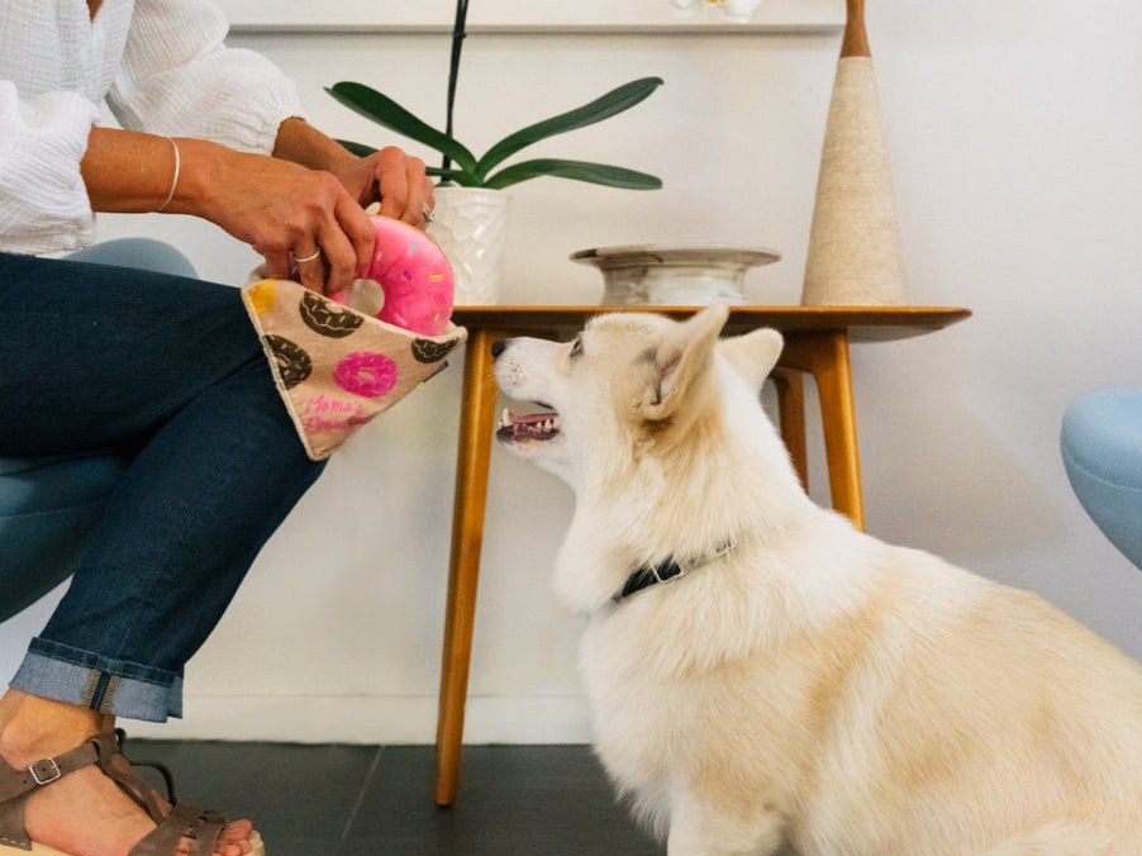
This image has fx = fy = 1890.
Query: The wooden side table — how long is it? Roughly is fine.
Result: 0.6 m
Query: Is the fabric pouch with donut print's width bigger than 0.06 m?
Result: Yep
Query: Seen from the camera, which is farther off, the rolled jean cuff or the wooden side table?
Result: The wooden side table
Query: How wide is the pink donut plush toy from the gripper's point of view? Roughly is fine.
Result: 0.1 m
